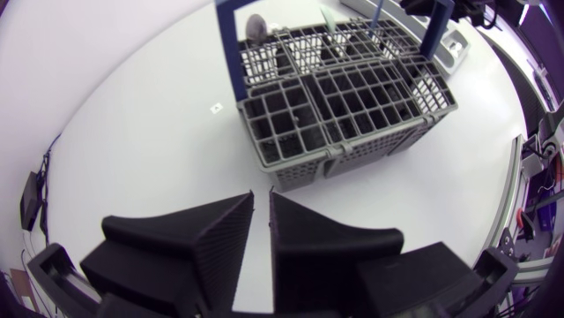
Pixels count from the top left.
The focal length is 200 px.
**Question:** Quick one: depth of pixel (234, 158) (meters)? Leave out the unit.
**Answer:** 0.273

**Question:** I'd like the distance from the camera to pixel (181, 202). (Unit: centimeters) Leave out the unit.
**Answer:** 25.5

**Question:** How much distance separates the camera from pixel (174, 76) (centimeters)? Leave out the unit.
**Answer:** 35.5

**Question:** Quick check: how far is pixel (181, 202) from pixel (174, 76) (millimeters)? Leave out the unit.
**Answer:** 253

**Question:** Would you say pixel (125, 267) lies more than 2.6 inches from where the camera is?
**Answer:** No.

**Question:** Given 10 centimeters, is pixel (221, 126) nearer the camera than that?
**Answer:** No.

